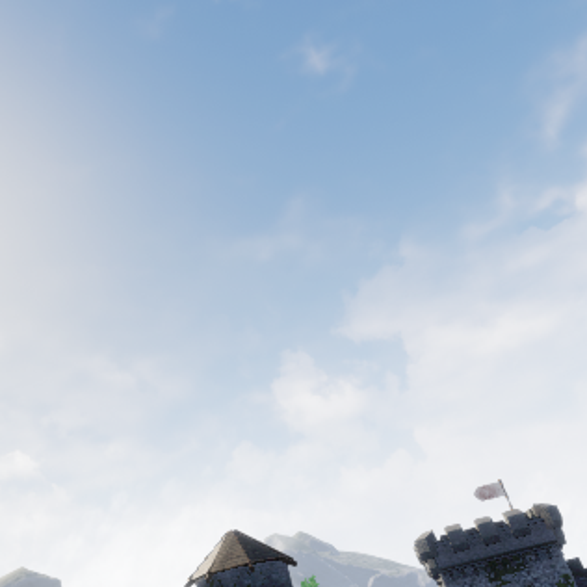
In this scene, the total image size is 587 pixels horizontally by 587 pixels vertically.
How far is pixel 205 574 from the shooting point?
31.0 meters

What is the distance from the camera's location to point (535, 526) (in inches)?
2069

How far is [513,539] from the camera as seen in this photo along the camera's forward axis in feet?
172

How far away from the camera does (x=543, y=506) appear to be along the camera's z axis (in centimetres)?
5293

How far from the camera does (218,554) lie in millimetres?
32377

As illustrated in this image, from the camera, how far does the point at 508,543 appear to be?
52217 mm

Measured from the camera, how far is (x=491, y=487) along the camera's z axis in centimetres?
6326

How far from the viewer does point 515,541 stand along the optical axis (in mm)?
52213
